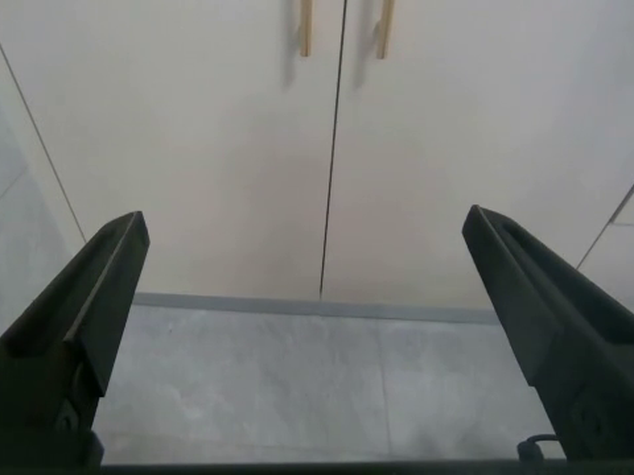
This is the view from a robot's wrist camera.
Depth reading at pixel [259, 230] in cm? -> About 64.3 centimetres.
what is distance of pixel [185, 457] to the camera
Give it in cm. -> About 66.5 centimetres.
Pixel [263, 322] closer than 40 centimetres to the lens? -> No.
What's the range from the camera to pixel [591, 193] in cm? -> About 61.2 centimetres.
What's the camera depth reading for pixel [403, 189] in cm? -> About 59.6 centimetres.
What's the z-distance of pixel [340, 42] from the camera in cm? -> About 45.6 centimetres.
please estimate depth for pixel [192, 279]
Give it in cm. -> About 72.2 centimetres.
